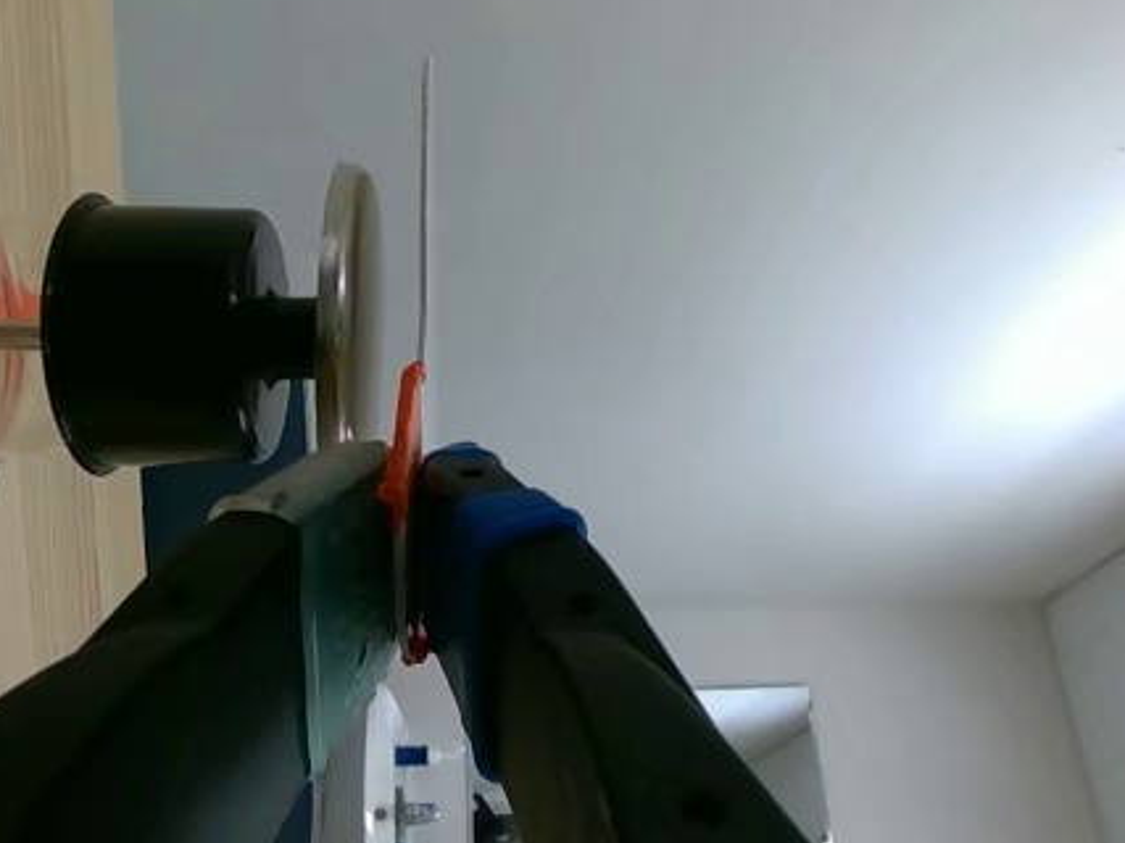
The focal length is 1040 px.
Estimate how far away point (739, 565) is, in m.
2.601
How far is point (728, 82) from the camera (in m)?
1.137
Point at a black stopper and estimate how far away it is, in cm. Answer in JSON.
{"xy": [180, 338], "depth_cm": 13.4}
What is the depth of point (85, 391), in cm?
13.4
